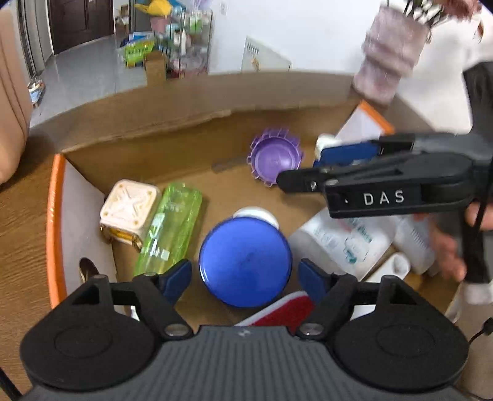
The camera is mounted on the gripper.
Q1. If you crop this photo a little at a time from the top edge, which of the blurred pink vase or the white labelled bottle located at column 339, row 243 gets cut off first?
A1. the blurred pink vase

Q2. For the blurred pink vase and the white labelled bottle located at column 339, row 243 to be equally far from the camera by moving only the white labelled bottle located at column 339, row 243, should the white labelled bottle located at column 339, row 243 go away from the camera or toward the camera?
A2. away from the camera

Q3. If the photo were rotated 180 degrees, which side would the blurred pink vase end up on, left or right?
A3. left

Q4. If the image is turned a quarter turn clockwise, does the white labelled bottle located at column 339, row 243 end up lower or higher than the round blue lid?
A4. lower

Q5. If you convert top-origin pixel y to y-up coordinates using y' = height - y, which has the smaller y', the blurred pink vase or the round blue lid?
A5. the round blue lid

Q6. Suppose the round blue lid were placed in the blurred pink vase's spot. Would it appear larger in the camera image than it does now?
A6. no

